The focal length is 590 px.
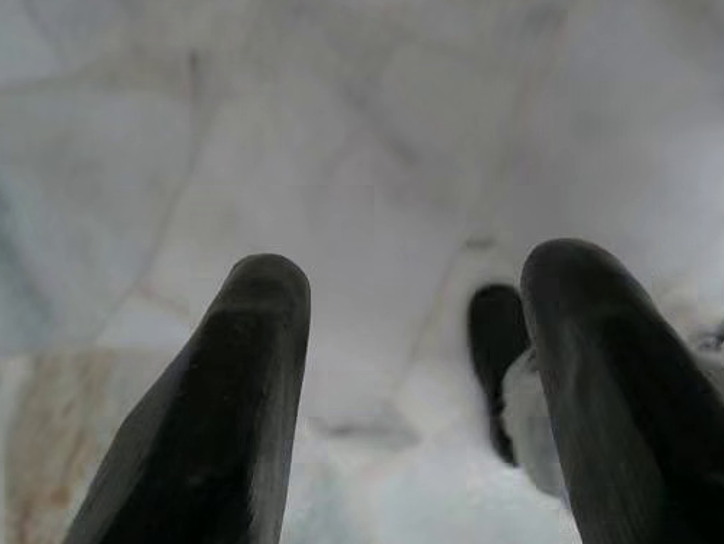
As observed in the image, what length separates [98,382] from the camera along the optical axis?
704 mm

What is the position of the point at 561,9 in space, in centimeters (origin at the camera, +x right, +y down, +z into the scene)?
(22.1, -29.1, 63.1)

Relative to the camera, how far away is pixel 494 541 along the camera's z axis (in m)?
0.653

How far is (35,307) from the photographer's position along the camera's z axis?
716mm

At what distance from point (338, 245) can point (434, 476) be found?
0.916 feet

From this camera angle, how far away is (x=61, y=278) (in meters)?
0.713

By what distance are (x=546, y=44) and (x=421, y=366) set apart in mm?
382

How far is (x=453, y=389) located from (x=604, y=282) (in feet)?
1.910

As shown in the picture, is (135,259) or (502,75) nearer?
(502,75)

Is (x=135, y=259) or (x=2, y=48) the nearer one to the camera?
(x=135, y=259)

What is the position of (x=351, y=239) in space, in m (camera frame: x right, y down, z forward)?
(-0.011, -0.037, 0.657)

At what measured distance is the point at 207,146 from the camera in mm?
679

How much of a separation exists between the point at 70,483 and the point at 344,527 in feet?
1.102

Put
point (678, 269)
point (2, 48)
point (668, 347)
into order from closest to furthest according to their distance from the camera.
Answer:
1. point (668, 347)
2. point (678, 269)
3. point (2, 48)

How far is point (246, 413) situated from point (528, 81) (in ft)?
2.112

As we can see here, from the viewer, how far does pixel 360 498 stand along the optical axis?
0.668 meters

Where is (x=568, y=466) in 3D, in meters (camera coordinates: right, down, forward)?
(0.029, 0.028, 0.083)

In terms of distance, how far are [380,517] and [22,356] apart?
46.7 centimetres

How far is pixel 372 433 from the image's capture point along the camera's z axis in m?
0.664

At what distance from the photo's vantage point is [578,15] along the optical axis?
0.630 meters

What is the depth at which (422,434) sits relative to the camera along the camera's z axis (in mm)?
658

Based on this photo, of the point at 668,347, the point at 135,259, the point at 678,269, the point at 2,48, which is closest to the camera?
the point at 668,347
